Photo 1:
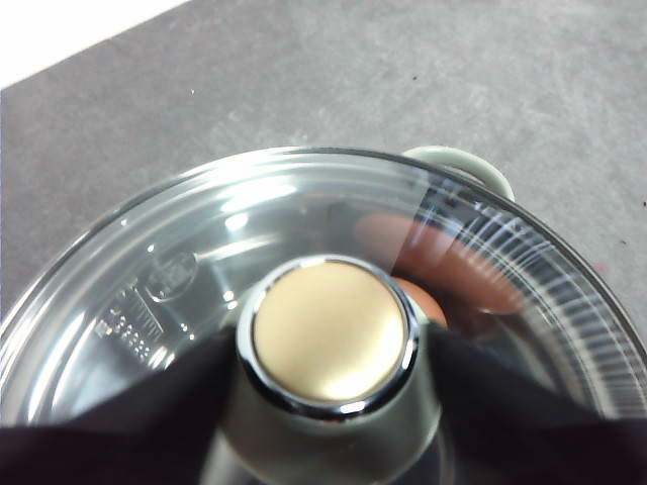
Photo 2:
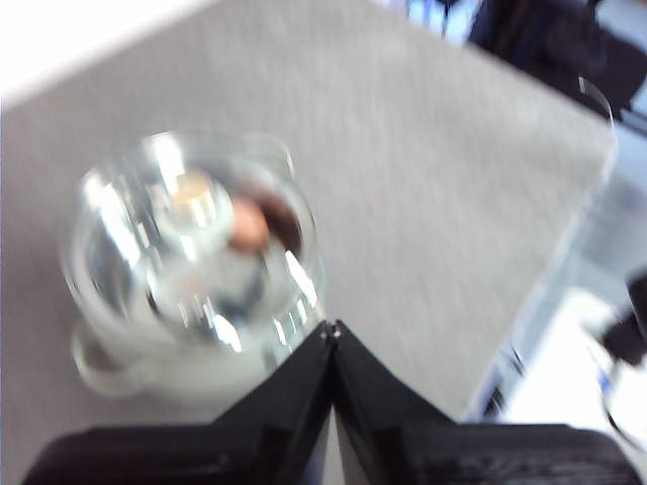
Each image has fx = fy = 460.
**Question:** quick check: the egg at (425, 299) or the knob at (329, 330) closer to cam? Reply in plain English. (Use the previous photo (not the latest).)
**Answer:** I'd say the knob.

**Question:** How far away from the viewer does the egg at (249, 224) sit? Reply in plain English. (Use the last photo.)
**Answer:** The camera is 0.527 meters from the egg at (249, 224).

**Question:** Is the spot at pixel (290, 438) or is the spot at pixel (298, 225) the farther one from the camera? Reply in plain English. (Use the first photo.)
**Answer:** Looks like the spot at pixel (298, 225).

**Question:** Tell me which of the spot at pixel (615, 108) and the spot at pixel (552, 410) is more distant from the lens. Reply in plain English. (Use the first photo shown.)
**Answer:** It would be the spot at pixel (615, 108).

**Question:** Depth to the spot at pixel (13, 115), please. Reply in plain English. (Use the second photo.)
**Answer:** Estimated at 0.686 meters.

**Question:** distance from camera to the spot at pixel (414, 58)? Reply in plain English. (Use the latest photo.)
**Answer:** Close to 0.866 meters.

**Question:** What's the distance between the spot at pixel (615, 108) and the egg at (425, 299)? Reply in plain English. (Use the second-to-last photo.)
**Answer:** roughly 0.364 meters

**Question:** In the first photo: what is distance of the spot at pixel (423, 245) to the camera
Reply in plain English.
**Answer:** Estimated at 0.223 meters.

